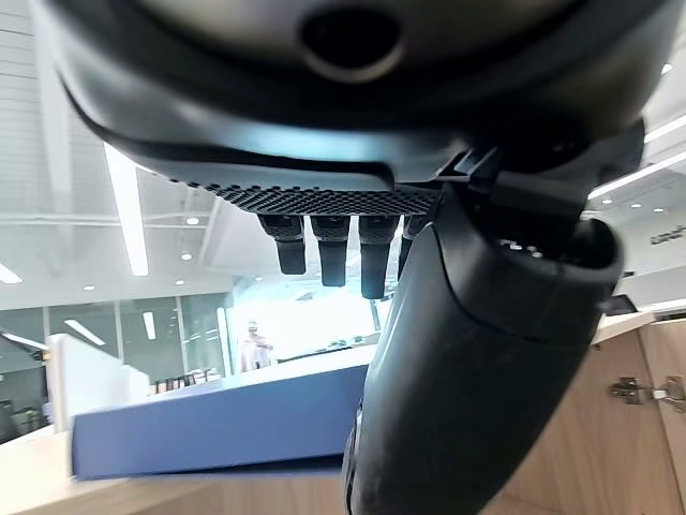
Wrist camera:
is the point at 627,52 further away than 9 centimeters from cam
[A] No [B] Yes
A
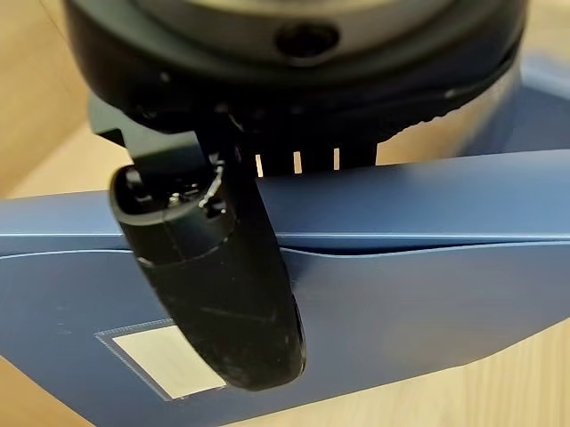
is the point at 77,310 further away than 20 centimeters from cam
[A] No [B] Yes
A
